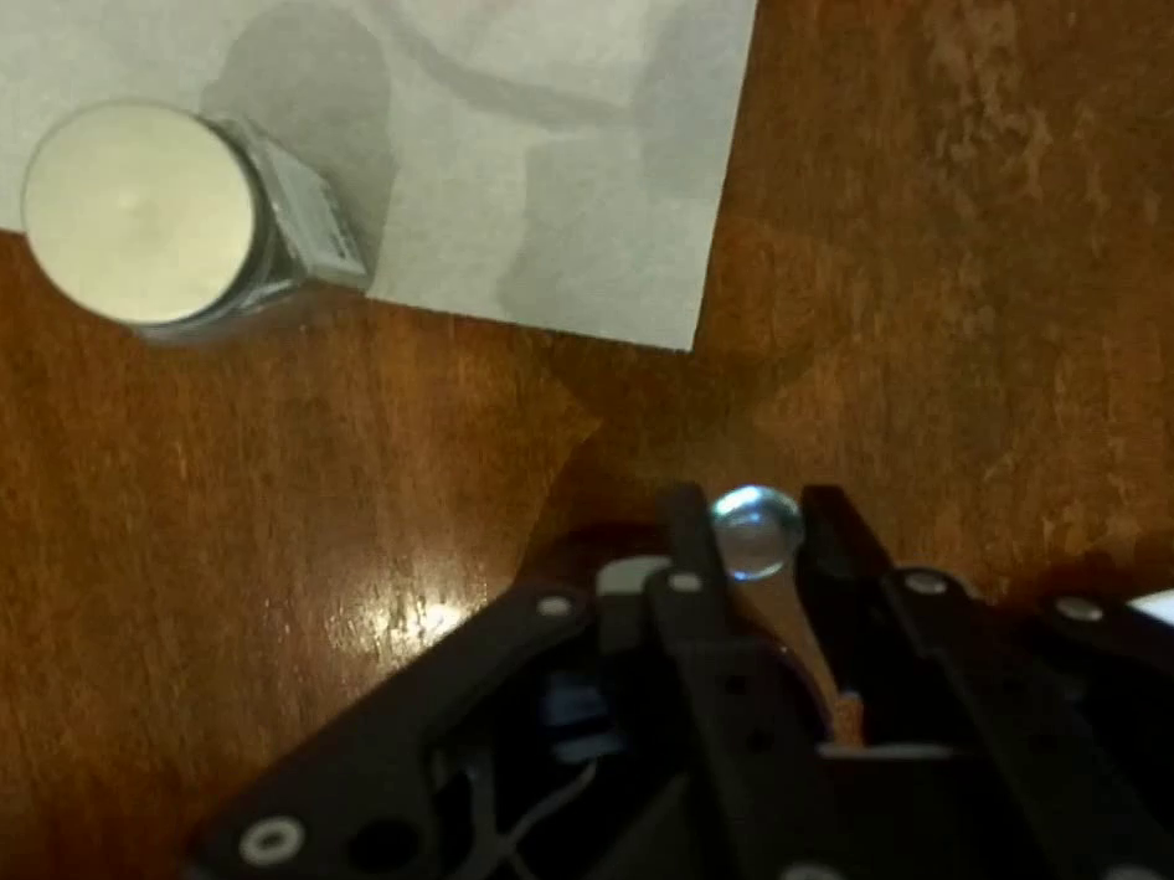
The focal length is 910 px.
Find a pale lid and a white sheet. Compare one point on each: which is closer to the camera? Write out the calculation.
Pale lid: at (140, 210), depth ~ 17.3 cm
White sheet: at (577, 236), depth ~ 28.4 cm
Depths: 17.3 < 28.4
Answer: pale lid
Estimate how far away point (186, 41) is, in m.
0.269
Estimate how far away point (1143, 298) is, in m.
0.301
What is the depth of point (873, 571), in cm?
13.4
